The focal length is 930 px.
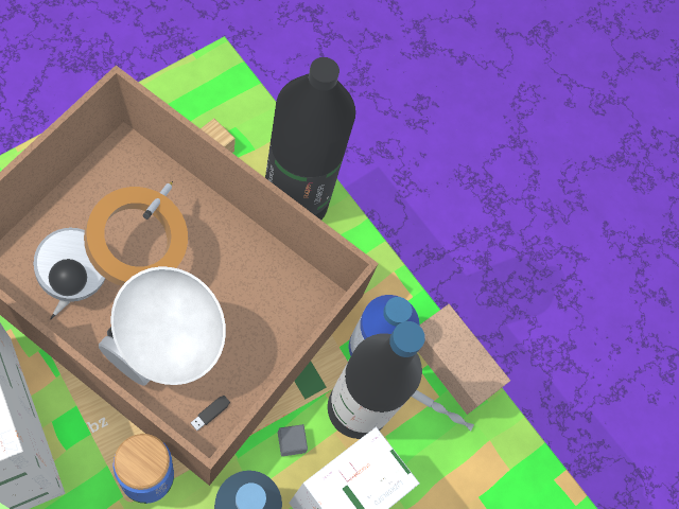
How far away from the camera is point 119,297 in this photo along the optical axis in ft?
3.347

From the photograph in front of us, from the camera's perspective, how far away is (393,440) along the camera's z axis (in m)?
1.127

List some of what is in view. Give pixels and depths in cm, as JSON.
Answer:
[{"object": "bottle", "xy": [377, 381], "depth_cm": 92.8}, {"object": "cube", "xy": [292, 440], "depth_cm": 108.0}, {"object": "box", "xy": [359, 478], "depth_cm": 94.1}]

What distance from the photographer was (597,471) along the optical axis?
212.4 centimetres

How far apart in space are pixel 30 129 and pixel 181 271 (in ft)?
4.622

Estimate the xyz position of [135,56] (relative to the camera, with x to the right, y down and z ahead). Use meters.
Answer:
(-0.517, -0.501, 2.359)

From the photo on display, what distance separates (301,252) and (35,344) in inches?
13.41

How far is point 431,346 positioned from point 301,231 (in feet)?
0.686

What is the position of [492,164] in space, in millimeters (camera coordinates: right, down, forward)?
(393, -230, 2386)

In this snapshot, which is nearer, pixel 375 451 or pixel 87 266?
pixel 375 451

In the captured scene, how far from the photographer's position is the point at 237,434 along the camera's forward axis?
0.984 meters

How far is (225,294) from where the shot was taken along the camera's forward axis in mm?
1163

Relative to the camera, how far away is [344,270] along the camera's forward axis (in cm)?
113.9

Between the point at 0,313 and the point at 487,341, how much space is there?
4.400ft

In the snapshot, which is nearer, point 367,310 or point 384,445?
point 384,445

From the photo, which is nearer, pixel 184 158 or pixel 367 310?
pixel 367 310

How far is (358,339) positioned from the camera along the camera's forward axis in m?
1.099

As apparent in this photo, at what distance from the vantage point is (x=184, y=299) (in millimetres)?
1031
